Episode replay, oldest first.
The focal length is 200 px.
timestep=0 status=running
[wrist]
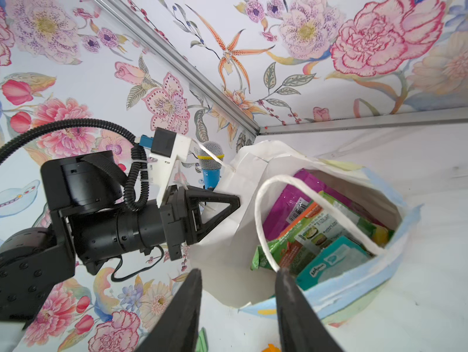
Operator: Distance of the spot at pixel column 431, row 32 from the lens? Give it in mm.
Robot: roughly 276 mm
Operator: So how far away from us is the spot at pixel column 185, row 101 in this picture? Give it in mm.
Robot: roughly 610 mm
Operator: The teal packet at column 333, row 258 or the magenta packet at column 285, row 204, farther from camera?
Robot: the magenta packet
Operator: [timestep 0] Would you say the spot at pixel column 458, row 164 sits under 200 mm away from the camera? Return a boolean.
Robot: false
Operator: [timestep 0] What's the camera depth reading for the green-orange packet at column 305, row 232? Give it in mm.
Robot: roughly 243 mm
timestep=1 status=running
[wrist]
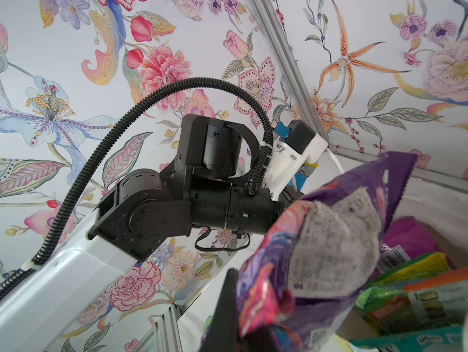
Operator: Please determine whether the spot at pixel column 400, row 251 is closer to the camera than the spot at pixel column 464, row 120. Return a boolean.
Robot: true
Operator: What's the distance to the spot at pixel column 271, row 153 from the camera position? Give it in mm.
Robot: roughly 245 mm
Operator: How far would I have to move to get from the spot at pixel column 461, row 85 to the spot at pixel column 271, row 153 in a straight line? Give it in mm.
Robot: roughly 364 mm
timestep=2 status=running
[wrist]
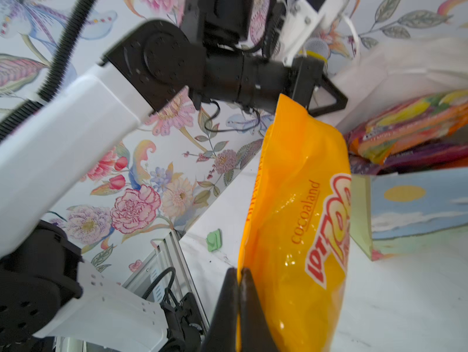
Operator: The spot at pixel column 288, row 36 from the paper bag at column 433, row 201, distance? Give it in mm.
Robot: roughly 224 mm
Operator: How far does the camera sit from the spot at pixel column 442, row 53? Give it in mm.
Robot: roughly 218 mm
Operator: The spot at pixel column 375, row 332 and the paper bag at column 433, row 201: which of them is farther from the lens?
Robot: the spot at pixel column 375, row 332
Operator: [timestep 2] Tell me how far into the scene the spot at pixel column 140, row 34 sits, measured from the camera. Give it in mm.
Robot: roughly 158 mm
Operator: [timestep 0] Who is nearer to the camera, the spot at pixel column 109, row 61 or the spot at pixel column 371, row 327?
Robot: the spot at pixel column 371, row 327
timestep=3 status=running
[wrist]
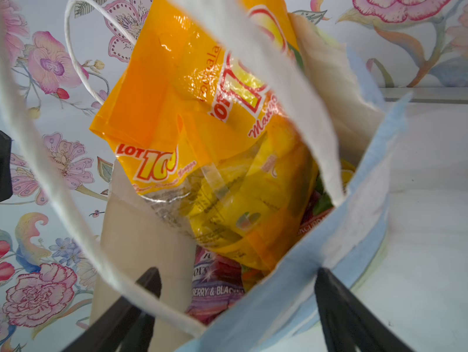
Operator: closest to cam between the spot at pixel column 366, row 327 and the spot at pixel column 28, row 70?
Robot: the spot at pixel column 366, row 327
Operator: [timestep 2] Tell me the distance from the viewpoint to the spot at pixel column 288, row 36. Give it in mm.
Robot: roughly 229 mm
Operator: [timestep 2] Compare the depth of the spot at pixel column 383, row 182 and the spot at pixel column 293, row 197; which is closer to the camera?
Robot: the spot at pixel column 293, row 197
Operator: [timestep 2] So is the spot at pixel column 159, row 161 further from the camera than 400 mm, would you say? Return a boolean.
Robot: true
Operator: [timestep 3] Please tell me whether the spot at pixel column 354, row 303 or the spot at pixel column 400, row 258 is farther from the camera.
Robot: the spot at pixel column 400, row 258
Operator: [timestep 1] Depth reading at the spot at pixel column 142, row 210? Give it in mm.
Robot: roughly 182 mm
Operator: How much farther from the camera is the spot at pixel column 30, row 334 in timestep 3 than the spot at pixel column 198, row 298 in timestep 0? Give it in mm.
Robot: 423 mm
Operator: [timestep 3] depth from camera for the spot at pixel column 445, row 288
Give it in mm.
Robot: roughly 204 mm
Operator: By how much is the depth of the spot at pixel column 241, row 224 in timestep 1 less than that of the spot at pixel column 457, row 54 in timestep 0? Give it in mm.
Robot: 47 mm
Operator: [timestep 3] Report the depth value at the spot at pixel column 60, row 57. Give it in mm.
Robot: roughly 390 mm
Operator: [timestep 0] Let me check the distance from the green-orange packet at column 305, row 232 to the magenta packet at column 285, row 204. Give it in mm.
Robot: roughly 96 mm
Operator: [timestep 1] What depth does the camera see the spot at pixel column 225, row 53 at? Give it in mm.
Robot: roughly 489 mm
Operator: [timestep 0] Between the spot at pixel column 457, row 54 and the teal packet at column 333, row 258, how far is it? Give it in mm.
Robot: roughly 347 mm
